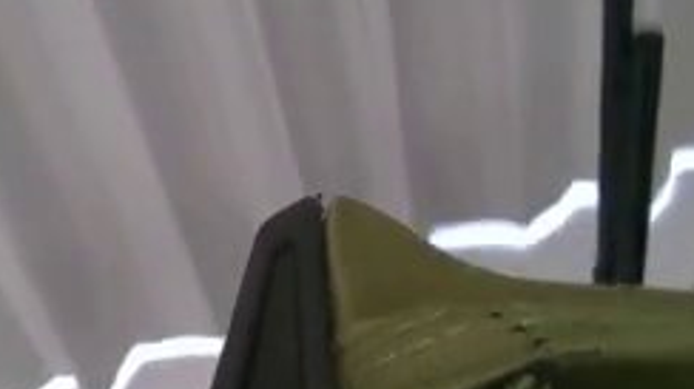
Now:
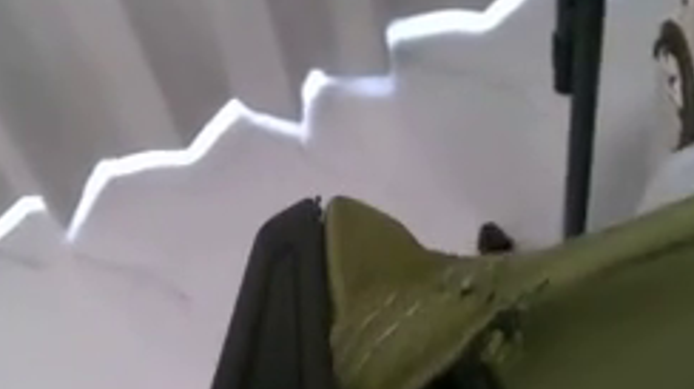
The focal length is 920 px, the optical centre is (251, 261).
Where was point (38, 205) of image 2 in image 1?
[70, 386]
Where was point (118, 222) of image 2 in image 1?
out of view
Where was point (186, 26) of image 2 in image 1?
[231, 226]
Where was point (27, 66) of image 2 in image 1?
[73, 256]
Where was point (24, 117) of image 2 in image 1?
[65, 304]
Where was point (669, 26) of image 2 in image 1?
out of view
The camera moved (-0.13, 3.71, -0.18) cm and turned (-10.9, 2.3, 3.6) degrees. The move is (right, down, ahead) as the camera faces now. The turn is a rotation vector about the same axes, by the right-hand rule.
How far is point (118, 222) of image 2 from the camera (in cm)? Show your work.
In image 1: out of view, so can't triangulate
Estimated depth ≈ 151.5 cm
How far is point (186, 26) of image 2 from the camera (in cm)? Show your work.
In image 1: (231, 226)
Lens distortion: small
With the camera's turn undone = (231, 226) rotated by (10.9, -2.3, -3.6) degrees = (185, 50)
Parallax in y = 50 − 26 = 24 px
Pixels from centre = 50 − 261 = -211 px
Depth = (focal length × move down − pixels from centre × move ahead) ÷ parallax = (920 × 3.71 − (-211) × (-0.18)) ÷ 24 = (3413.2 − 37.98) ÷ 24 = 3375.22 ÷ 24 = 140.6 cm
